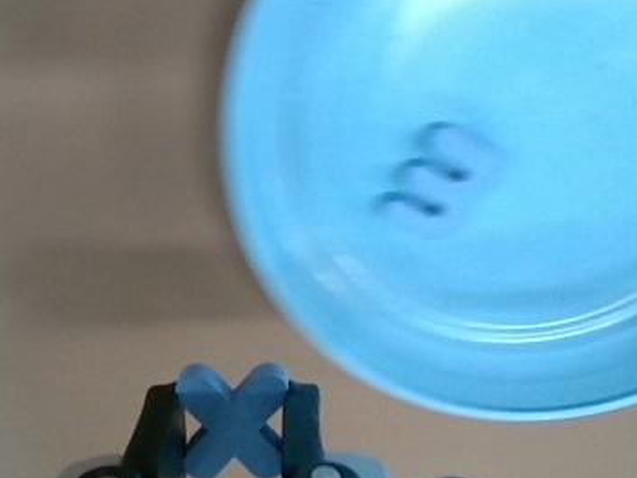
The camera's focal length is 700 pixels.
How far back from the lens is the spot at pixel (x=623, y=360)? 24.5 centimetres.
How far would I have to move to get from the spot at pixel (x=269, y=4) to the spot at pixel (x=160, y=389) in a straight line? 10.3 centimetres.
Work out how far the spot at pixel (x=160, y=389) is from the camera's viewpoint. 15.9 centimetres.
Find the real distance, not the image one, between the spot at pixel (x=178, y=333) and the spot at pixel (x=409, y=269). 8.4 centimetres.
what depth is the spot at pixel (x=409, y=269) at 23.6 centimetres.
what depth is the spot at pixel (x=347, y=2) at 19.8 centimetres.
